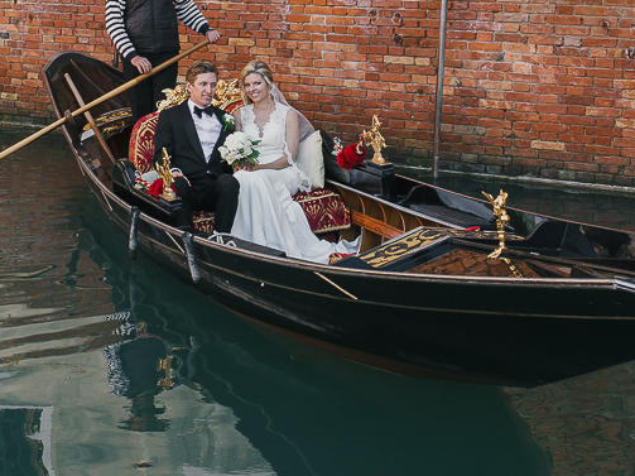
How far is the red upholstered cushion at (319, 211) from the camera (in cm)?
630.9
